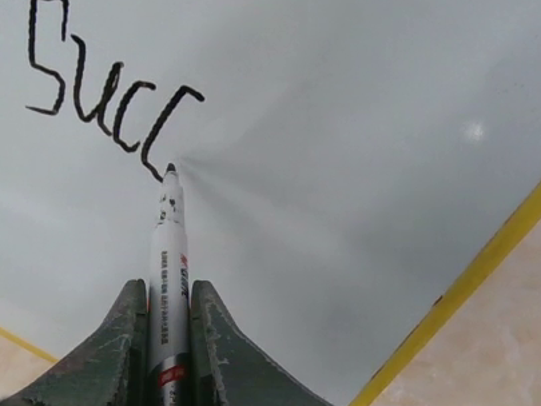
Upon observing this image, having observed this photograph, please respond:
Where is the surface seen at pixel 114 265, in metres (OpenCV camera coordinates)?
(-0.067, 0.027, 0.241)

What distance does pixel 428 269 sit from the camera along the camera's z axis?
7.36 inches

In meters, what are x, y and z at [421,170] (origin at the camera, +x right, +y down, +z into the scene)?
(0.041, -0.009, 0.167)

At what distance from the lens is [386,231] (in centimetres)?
18.3

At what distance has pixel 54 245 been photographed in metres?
0.246

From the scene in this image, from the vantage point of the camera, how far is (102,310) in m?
0.264

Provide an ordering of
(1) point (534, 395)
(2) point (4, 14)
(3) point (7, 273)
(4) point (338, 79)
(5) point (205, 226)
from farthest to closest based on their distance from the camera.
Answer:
(1) point (534, 395) > (3) point (7, 273) > (5) point (205, 226) > (2) point (4, 14) > (4) point (338, 79)

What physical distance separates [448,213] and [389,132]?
0.030 metres

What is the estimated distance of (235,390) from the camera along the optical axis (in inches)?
3.03

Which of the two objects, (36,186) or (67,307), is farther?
(67,307)

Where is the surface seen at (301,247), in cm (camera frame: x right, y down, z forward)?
(1.0, 1.5, 19.9)

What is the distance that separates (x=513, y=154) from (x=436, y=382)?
0.733 feet

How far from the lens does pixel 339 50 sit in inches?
6.05

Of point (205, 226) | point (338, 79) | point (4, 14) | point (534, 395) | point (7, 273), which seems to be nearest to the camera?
point (338, 79)

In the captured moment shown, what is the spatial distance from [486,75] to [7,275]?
0.762ft

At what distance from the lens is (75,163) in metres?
0.210

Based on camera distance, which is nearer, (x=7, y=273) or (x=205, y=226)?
(x=205, y=226)

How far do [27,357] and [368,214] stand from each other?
26.3 cm

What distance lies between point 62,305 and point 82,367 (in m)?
0.205

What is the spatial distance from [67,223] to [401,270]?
5.27 inches

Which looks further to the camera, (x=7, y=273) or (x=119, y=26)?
(x=7, y=273)

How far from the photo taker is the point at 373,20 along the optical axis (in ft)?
0.483

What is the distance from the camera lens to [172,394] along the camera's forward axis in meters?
0.100
